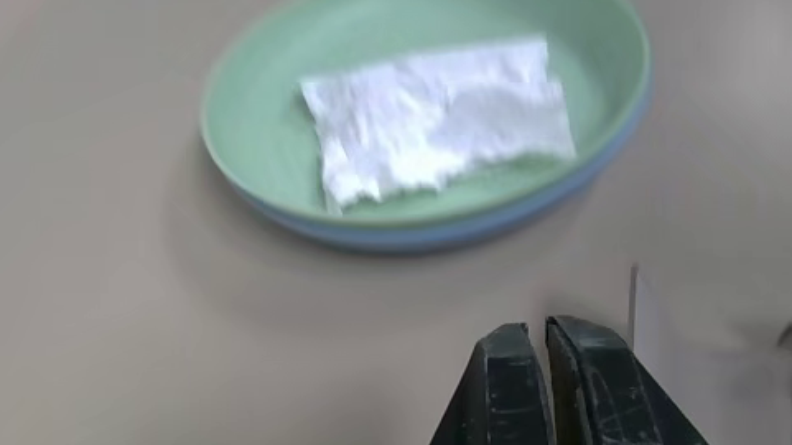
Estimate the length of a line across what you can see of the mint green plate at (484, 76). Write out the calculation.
Physical span ≈ 18.3 cm
Edge pixels: (212, 156), (642, 31)
Apparent span = √((642 − 212)² + (156 − 31)²) = 448 px
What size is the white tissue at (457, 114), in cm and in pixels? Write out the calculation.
Physical span ≈ 10.6 cm
Edge pixels: (322, 144), (562, 92)
Apparent span = √((562 − 322)² + (144 − 92)²) = 246 px
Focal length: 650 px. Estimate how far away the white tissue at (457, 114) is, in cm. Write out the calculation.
Distance = focal length × physical span / apparent span = 650 × 10.6 / 246 = 28.0 cm
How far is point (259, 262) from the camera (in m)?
0.261
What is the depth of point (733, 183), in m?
0.255
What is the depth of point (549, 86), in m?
0.286
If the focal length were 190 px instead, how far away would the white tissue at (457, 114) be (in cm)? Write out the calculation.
Distance = focal length × physical span / apparent span = 190 × 10.6 / 246 = 8.2 cm
